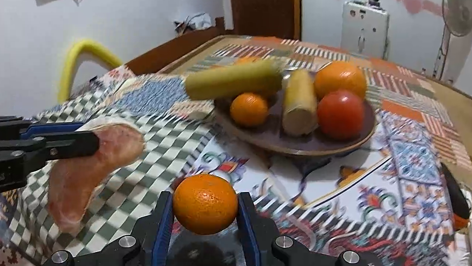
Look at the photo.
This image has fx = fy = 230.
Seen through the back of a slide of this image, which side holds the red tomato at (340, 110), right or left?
left
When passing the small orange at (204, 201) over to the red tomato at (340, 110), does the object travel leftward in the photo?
no
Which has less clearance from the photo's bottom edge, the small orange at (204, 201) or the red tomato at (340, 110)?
the small orange
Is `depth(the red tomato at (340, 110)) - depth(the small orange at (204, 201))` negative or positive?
positive
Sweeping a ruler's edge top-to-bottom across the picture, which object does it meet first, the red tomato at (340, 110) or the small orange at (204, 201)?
the red tomato
